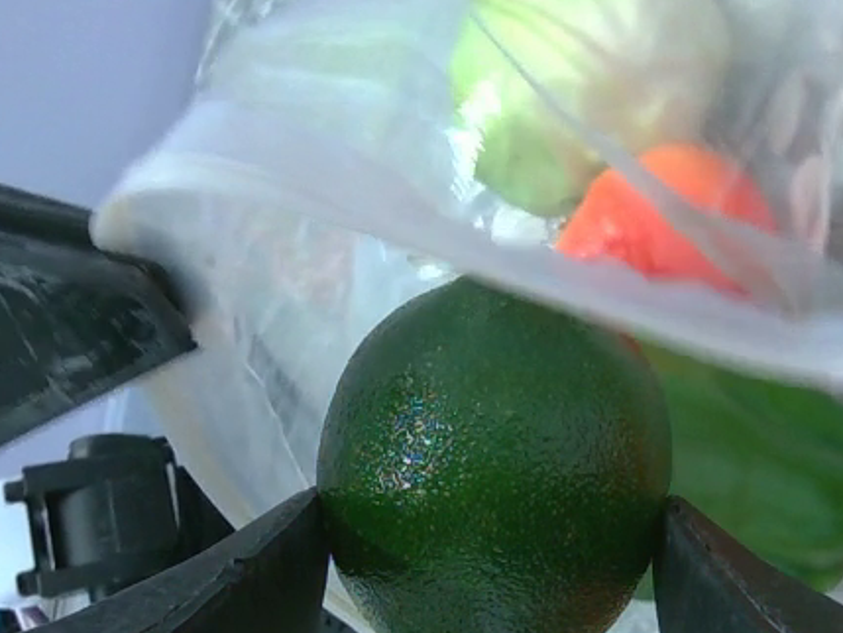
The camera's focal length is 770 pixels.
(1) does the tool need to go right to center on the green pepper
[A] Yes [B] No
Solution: A
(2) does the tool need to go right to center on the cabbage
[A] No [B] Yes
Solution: B
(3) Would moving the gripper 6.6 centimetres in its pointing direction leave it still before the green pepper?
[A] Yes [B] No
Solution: B
